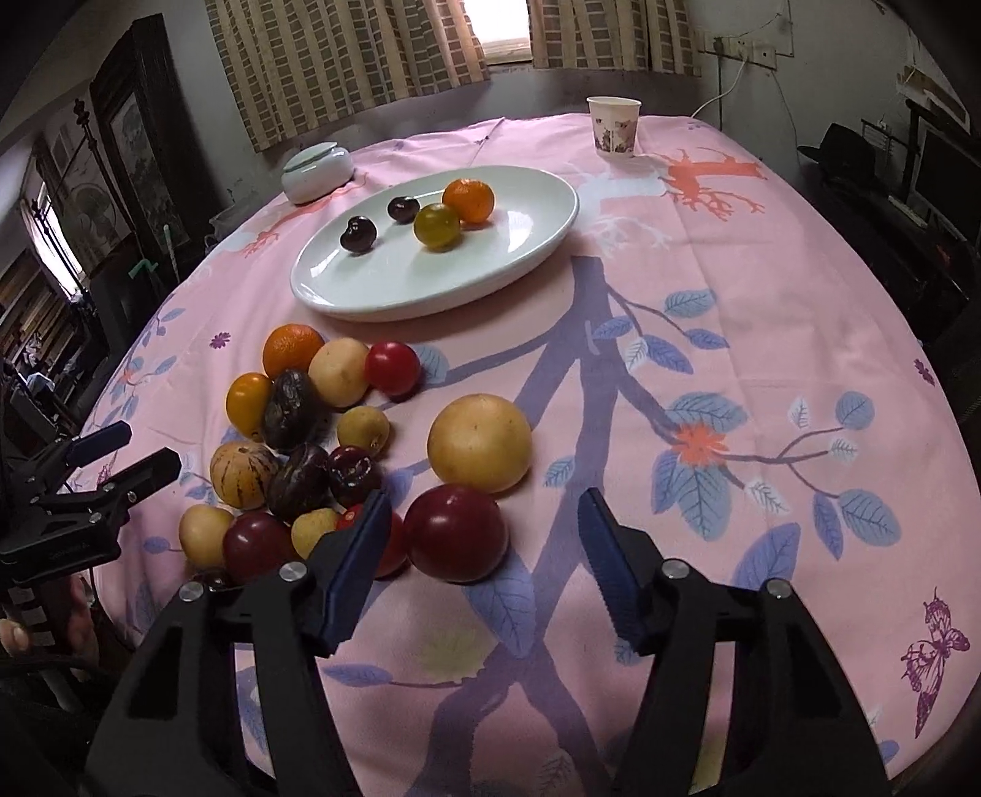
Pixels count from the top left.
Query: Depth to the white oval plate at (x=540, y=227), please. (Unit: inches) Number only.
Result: 11.4
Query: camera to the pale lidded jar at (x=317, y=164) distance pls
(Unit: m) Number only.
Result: 0.506
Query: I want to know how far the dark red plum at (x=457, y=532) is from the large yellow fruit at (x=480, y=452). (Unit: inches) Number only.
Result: 1.4
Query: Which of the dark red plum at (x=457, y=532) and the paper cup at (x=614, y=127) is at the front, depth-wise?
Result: dark red plum
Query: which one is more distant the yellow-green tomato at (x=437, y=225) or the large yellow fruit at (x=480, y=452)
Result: yellow-green tomato
